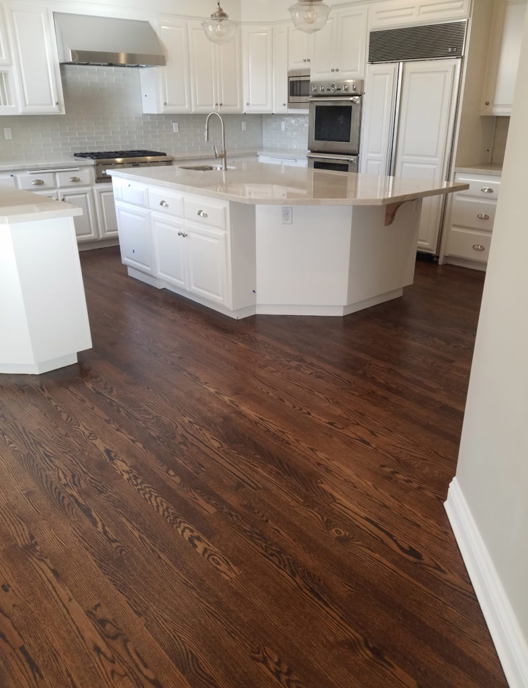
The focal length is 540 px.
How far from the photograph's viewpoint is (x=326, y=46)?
554 centimetres

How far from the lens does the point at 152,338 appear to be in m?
3.49

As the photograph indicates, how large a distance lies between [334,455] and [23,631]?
130cm

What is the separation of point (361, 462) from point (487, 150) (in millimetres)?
3968

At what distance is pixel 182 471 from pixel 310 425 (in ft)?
2.13

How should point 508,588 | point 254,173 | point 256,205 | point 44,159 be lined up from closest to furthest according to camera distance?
point 508,588
point 256,205
point 254,173
point 44,159

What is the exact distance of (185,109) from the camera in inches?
242

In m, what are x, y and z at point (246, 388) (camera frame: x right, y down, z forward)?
(-0.09, 0.23, 2.86)

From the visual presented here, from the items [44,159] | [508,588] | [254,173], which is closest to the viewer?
[508,588]

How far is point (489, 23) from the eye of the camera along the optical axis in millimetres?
4531

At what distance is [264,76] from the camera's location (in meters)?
6.43

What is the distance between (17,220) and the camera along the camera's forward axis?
263 cm

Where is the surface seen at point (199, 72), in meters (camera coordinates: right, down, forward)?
(-0.74, -3.10, 6.14)

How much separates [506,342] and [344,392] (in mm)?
1320

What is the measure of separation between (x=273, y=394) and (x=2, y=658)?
1.65 m

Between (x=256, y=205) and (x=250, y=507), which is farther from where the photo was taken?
(x=256, y=205)

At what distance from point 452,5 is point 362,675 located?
495 cm

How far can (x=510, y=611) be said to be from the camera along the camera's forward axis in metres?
1.42

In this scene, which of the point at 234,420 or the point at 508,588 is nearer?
the point at 508,588

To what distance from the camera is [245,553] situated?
70.2 inches

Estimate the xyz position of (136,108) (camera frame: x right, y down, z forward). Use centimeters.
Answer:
(-145, -268, 613)

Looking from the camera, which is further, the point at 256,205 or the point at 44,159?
the point at 44,159

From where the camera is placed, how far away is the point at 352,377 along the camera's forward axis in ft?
9.77
